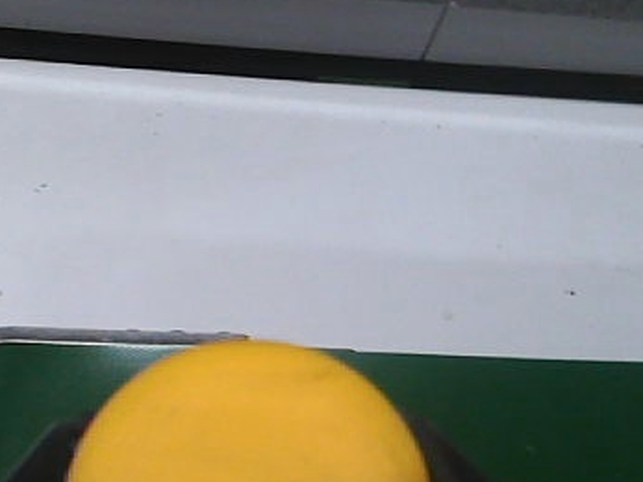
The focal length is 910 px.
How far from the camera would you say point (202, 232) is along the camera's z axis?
365mm

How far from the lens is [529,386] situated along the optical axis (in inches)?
11.04

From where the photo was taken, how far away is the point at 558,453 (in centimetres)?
27.2

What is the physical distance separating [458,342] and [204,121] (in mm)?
142

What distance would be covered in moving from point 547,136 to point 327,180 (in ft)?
0.354

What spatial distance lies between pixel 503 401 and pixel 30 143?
0.708ft

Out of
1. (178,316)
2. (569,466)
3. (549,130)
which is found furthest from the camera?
(549,130)

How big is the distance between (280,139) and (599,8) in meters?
0.138

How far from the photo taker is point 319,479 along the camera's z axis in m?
0.095

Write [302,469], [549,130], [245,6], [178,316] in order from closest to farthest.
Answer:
[302,469]
[178,316]
[245,6]
[549,130]

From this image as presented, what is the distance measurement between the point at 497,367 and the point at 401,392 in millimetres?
32

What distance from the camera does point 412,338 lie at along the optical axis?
360 millimetres

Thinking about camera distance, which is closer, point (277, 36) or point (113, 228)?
point (113, 228)

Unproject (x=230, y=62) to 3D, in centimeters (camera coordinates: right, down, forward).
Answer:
(-4.1, -8.0, 41.0)

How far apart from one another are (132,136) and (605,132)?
215 millimetres

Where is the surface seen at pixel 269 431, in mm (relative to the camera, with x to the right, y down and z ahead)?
(-6, 21, 98)

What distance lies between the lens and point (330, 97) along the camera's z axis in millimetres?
414

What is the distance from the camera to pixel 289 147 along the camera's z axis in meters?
0.395

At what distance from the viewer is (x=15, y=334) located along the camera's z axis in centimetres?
25.3

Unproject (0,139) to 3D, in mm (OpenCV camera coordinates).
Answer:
(-132, -42, 367)

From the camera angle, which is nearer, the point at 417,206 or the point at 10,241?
the point at 10,241

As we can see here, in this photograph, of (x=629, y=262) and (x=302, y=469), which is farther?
(x=629, y=262)

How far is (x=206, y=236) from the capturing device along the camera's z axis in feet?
1.195
